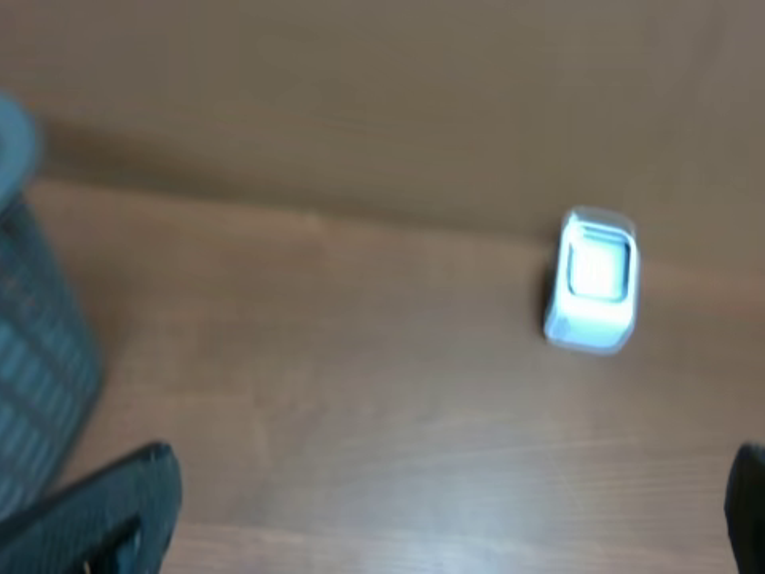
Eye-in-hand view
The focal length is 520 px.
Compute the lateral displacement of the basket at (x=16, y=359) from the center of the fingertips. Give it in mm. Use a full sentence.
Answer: The off-center distance of the basket at (x=16, y=359) from the gripper centerline is 285 mm left.
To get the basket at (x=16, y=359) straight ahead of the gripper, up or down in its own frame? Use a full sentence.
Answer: For pointing at the basket at (x=16, y=359), the required vertical shift in the gripper's own frame is down.
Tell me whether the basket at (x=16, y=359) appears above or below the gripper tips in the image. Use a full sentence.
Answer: The basket at (x=16, y=359) appears above the gripper tips in the image.
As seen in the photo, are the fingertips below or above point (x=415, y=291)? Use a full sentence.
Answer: In the photo, the fingertips are below point (x=415, y=291).
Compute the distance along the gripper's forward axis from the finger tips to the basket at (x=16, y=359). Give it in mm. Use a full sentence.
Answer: Along the tool axis, the basket at (x=16, y=359) sits beyond the tool tip by 213 mm.
